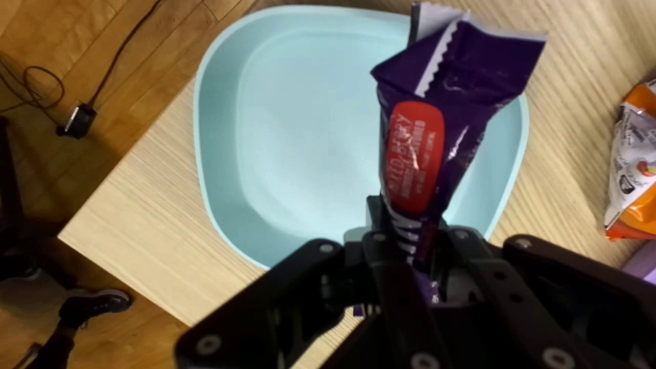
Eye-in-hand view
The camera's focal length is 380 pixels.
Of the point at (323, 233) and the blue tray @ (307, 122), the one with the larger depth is the point at (323, 233).
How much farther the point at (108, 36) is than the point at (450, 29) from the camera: 34.5 inches.
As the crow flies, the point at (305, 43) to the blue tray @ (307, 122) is 1.9 inches.
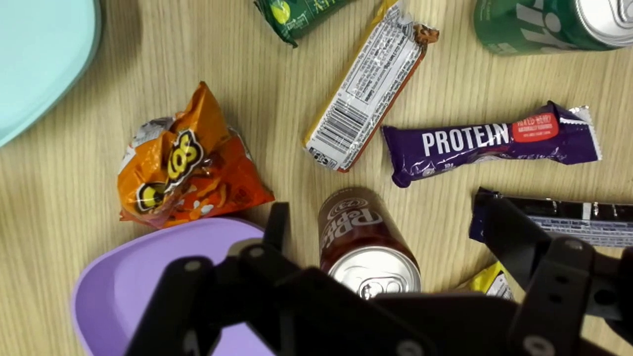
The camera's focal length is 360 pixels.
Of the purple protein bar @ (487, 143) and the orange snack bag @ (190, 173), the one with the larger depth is the purple protein bar.
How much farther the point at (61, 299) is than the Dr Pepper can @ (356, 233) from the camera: 4.1 inches.
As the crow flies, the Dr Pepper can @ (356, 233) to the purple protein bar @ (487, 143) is 4.9 inches.
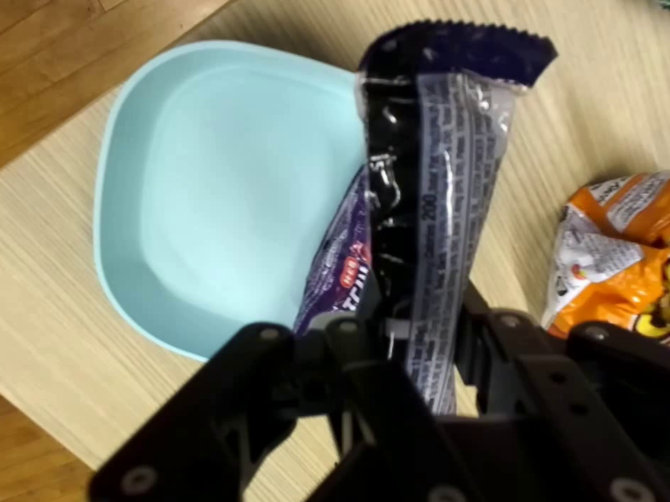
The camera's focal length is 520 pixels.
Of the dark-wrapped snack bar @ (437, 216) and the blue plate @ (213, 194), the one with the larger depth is the blue plate.
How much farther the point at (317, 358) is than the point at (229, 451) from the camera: 0.9 inches.
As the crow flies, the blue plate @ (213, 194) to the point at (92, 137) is 2.7 inches.
